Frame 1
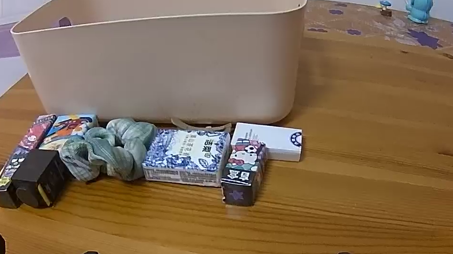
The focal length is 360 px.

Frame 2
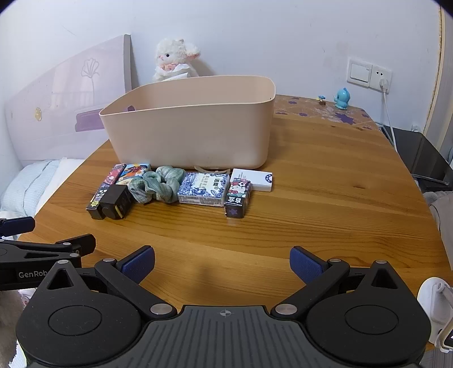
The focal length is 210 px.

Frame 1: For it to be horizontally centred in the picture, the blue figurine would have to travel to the left.
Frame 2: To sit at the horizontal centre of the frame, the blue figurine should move left.
